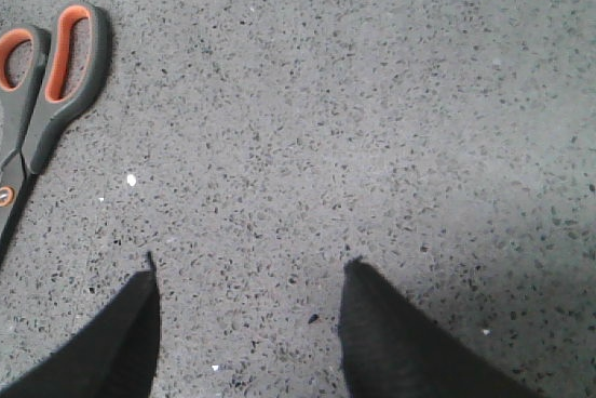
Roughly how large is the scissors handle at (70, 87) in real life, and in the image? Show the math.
Physical size ~ 8.6 cm
Endpoints: (54, 147), (92, 5)
Apparent size = sqrt((92 - 54)**2 + (147 - 5)**2) = 147 px
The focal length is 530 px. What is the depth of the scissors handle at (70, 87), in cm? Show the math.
Depth = focal length * physical size / apparent size = 530 * 8.6 / 147 = 31.0 cm
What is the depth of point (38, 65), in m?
0.30
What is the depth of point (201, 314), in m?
0.23
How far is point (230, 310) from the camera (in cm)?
23.0
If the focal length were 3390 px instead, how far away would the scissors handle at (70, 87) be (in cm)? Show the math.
Depth = focal length * physical size / apparent size = 3390 * 8.6 / 147 = 198.3 cm
